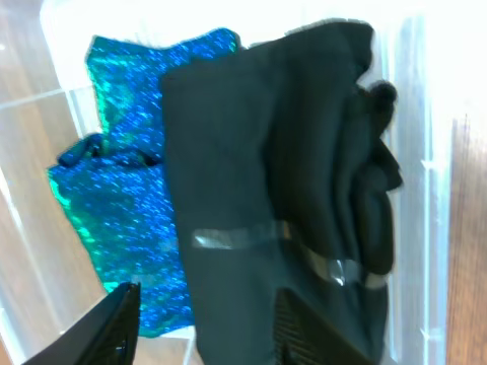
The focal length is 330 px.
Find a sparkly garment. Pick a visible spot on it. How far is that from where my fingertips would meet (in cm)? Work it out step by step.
Where the fingertips would meet: pixel (201, 300), depth ≈ 9.5 cm
Sparkly garment: pixel (109, 191), depth ≈ 23.6 cm
Ahead = object depth - fingertip depth = 23.6 - 9.5 = 14.1 cm
Right of the fingertips ≈ -6.8 cm
Down from the fingertips ≈ -2.8 cm
Straight-line distance = sqrt(ahead^2 + right^2 + down^2) = sqrt(14.1^2 + (-6.8)^2 + (-2.8)^2) = 15.9 cm
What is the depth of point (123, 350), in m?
0.08
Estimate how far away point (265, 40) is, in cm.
24.3
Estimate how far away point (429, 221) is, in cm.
25.5
